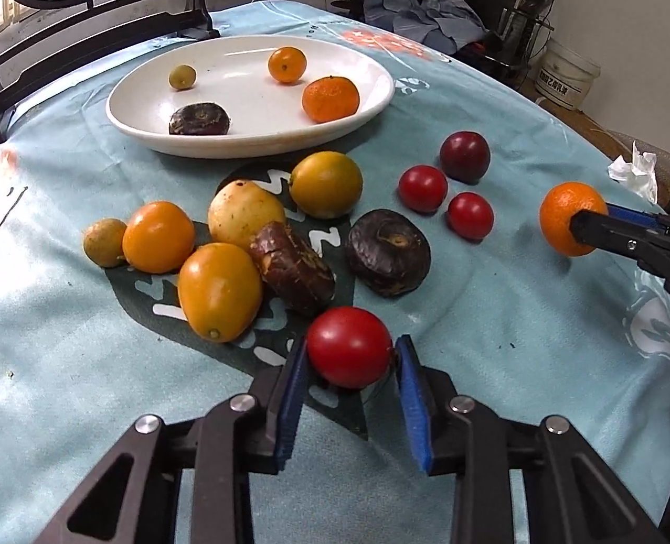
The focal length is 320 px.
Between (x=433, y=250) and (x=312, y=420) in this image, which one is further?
(x=433, y=250)

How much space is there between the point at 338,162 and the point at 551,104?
131.1 cm

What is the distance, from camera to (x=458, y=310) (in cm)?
15.9

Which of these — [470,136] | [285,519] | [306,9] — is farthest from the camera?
[306,9]

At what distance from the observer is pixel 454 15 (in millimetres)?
902

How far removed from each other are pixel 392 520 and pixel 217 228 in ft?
0.493

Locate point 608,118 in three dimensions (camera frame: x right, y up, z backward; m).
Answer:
(1.195, 0.669, -0.906)

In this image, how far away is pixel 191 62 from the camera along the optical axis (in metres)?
0.276

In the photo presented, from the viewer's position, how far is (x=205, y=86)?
0.263 m

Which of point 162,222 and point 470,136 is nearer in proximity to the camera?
point 162,222

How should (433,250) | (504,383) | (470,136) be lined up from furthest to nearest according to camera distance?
(470,136) > (433,250) > (504,383)

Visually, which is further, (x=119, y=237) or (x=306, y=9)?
(x=306, y=9)

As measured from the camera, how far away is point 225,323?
11.8 cm

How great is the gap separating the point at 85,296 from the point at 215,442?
0.130 m

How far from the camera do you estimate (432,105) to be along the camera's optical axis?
272mm

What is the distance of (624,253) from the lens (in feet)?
0.376

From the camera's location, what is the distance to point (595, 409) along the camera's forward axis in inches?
4.86

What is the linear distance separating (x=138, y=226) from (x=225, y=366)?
7.8 cm

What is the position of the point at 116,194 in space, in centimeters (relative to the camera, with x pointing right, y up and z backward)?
(-14.7, 5.0, -17.6)

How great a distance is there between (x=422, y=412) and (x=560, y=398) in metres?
0.115

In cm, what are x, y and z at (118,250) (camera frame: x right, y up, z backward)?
(-11.3, 1.0, -14.0)

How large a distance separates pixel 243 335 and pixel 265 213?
5.7 cm

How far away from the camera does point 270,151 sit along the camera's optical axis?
18.7cm
